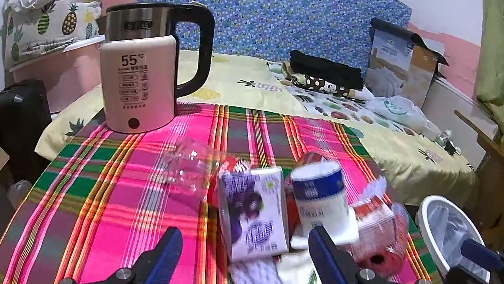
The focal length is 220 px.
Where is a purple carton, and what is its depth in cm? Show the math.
Position in the image: (252, 212)
Edge pixels: (248, 170), (257, 257)
Span in the image = √((257 - 248)² + (257 - 170)²) = 87 px
Physical span ≈ 7.0 cm
Depth = focal length × physical span / span in the image = 220 × 7.0 / 87 = 17.7 cm
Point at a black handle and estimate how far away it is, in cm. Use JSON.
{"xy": [197, 15], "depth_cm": 28.8}
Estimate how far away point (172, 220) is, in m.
0.220
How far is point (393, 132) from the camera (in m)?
0.802
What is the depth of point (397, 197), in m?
0.319
